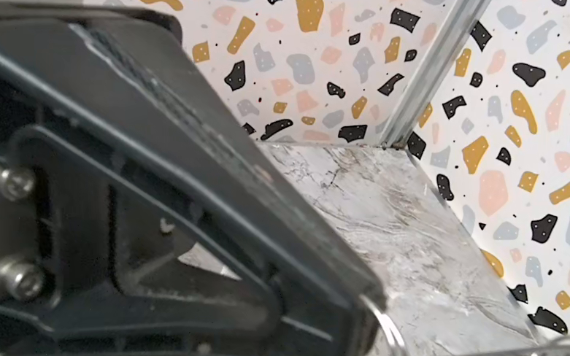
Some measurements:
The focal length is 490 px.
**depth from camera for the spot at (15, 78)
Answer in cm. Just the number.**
8.0

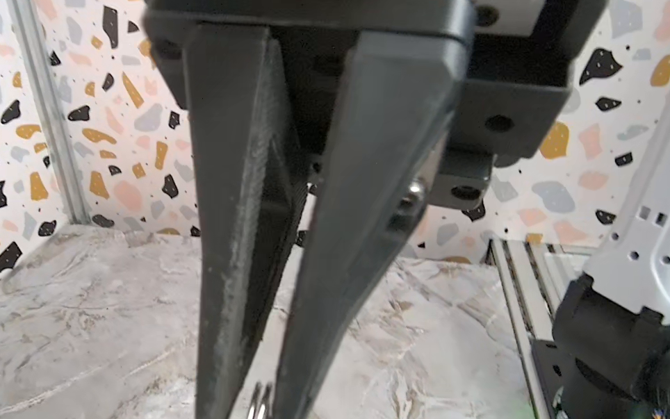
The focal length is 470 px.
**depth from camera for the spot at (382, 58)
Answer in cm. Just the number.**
9.2

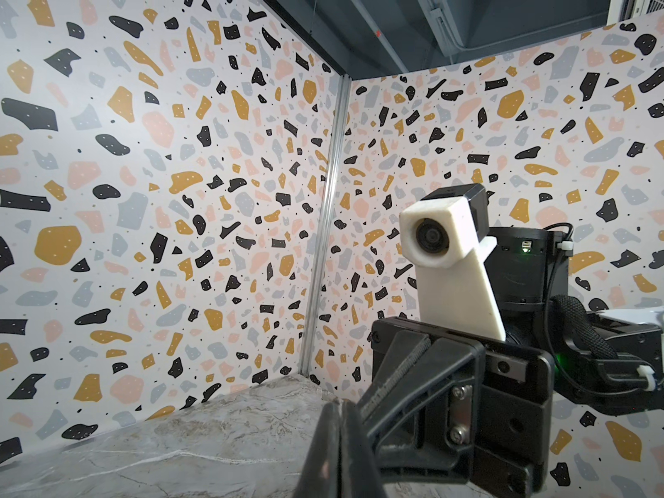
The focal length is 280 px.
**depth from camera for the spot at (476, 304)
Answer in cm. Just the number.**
15.3

